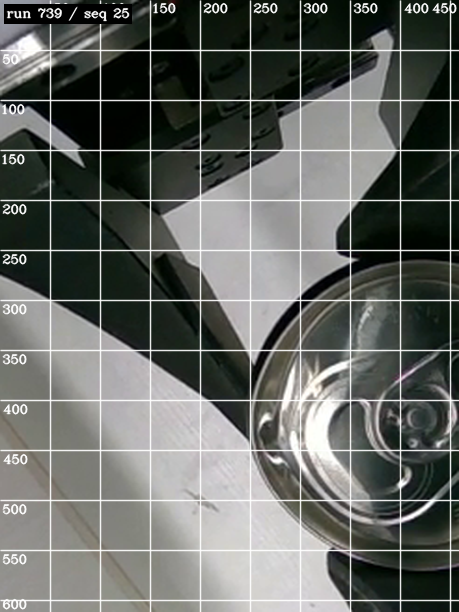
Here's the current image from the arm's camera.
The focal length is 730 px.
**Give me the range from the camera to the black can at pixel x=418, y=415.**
12 cm

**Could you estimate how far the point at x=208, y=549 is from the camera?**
50 cm

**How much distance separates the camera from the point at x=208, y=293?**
19 cm

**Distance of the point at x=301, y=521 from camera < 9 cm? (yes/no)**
No

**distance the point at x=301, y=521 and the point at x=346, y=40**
10 cm

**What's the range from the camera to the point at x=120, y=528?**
51 cm

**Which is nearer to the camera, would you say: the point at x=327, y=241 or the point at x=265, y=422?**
The point at x=265, y=422

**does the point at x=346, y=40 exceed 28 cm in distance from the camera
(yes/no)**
No

